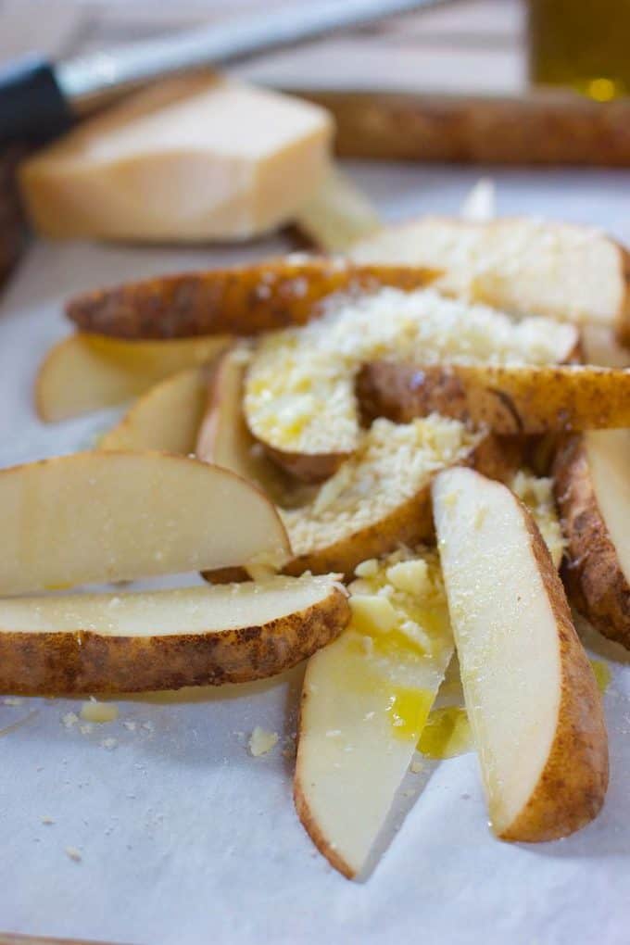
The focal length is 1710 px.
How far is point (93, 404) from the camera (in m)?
0.483
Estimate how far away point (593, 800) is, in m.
0.341
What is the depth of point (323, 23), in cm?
61.9
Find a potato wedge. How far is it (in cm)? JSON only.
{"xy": [520, 664], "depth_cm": 35.4}
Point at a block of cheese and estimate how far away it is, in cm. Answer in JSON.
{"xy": [182, 166], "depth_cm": 55.5}
